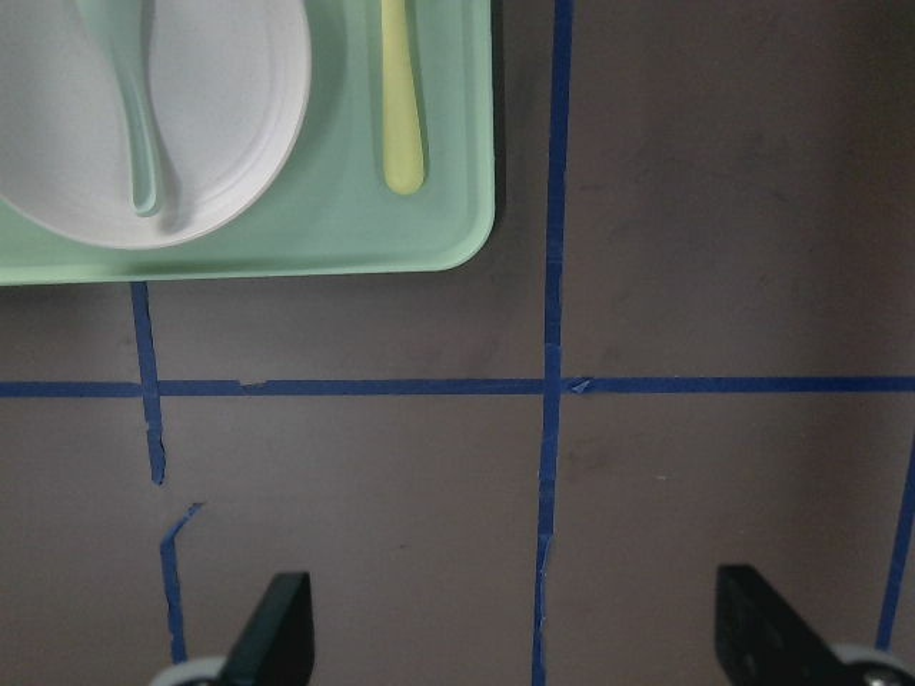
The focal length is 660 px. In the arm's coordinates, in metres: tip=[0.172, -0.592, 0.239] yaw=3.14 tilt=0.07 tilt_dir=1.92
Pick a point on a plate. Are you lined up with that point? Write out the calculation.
Plate: pixel (230, 86)
Where the gripper would land: (473, 373)
Offset right in the picture ≈ -0.127 m
Offset up in the picture ≈ 0.165 m
Picture right, in the arm's axes = (cos(yaw), sin(yaw)) = (cos(3.14), sin(3.14)) = (-1.000, 0.002)
Picture up, in the arm's axes = (-sin(yaw), cos(yaw)) = (-0.002, -1.000)
Move = offset right × picture right + offset up × picture up = -0.127 × (-1.000, 0.002) + 0.165 × (-0.002, -1.000) = (0.127, -0.165) m
New position = tip + move = (0.172, -0.592) + (0.127, -0.165) = (0.299, -0.757) m
Distance to move = √(0.127² + (-0.165)²) = 0.208 m
Lined up (within 0.02 m)? 0.208 ≥ 0.02, so no
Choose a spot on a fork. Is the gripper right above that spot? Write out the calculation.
Fork: pixel (403, 100)
Where the gripper would land: (473, 373)
Offset right in the picture ≈ -0.035 m
Offset up in the picture ≈ 0.155 m
Picture right, in the arm's axes = (cos(yaw), sin(yaw)) = (cos(3.14), sin(3.14)) = (-1.000, 0.002)
Picture up, in the arm's axes = (-sin(yaw), cos(yaw)) = (-0.002, -1.000)
Move = offset right × picture right + offset up × picture up = -0.035 × (-1.000, 0.002) + 0.155 × (-0.002, -1.000) = (0.035, -0.155) m
New position = tip + move = (0.172, -0.592) + (0.035, -0.155) = (0.207, -0.747) m
Distance to move = √(0.035² + (-0.155)²) = 0.159 m
Lined up (within 0.02 m)? 0.159 ≥ 0.02, so no
